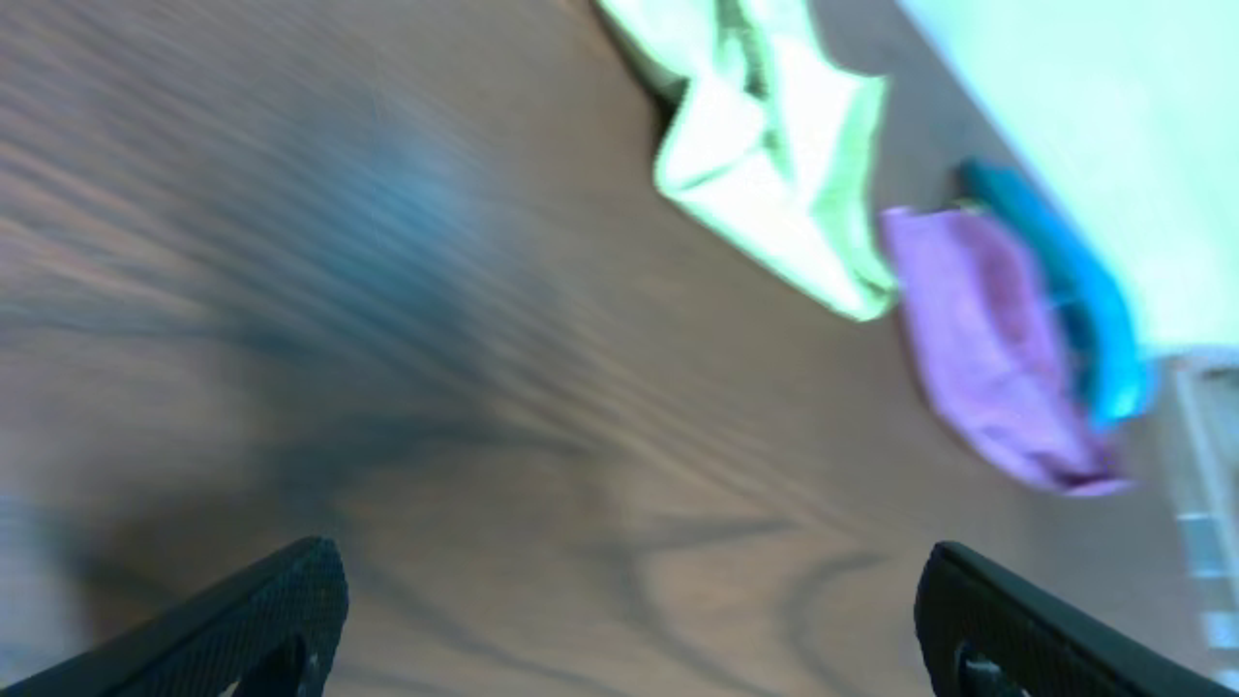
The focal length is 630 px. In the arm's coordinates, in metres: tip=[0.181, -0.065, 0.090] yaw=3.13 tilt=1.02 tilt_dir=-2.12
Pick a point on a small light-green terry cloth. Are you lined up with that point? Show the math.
Small light-green terry cloth: pixel (767, 144)
Spot straight below the gripper: (375, 576)
Error right in the image ≈ 0.166 m
Error up in the image ≈ 0.216 m
Image right, in the arm's axes = (cos(yaw), sin(yaw)) = (cos(3.13), sin(3.13)) = (-1.000, 0.012)
Image up, in the arm's axes = (-sin(yaw), cos(yaw)) = (-0.012, -1.000)
Move = error right × image right + error up × image up = 0.166 × (-1.000, 0.012) + 0.216 × (-0.012, -1.000) = (-0.169, -0.214) m
Target = tip + move = (0.181, -0.065) + (-0.169, -0.214) = (0.012, -0.279) m
Distance to move = √((-0.169)² + (-0.214)²) = 0.273 m
Lined up (within 0.02 m)? 0.273 ≥ 0.02, so no
